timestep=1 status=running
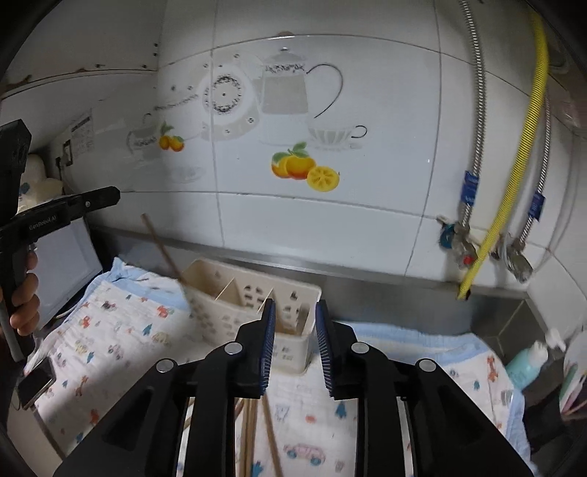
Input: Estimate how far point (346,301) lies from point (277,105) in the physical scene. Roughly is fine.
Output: 327 mm.
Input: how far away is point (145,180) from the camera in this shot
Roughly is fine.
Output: 386 mm.
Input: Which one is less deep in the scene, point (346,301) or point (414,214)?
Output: Point (414,214).
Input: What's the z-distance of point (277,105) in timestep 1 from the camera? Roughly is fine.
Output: 266 mm.
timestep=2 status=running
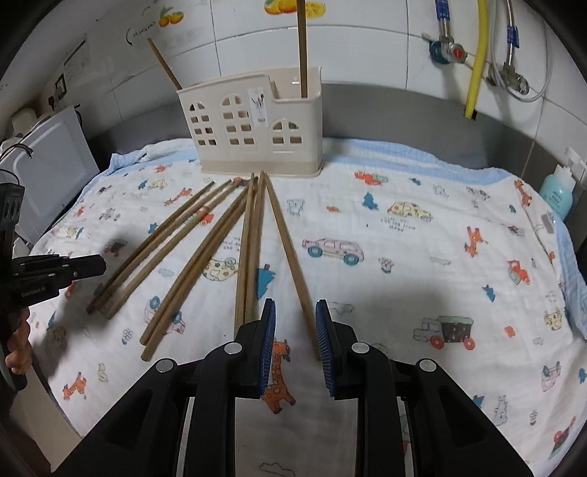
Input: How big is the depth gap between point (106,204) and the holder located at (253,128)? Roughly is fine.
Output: 68 mm.
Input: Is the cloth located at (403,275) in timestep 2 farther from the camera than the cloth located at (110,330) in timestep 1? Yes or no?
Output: No.
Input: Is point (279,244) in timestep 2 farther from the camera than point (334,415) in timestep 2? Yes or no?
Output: Yes.
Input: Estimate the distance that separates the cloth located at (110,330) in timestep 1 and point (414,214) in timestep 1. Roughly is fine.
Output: 611 mm.
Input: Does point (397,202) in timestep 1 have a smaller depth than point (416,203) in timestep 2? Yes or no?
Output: No.
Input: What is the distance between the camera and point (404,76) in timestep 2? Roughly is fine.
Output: 258 mm.
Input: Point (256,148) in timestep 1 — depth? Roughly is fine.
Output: 307 mm.
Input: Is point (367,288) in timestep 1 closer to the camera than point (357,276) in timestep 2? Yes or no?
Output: No.
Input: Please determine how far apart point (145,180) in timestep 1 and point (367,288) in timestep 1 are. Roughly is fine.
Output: 482 mm.
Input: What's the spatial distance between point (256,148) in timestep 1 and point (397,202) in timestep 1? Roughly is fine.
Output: 219 mm.
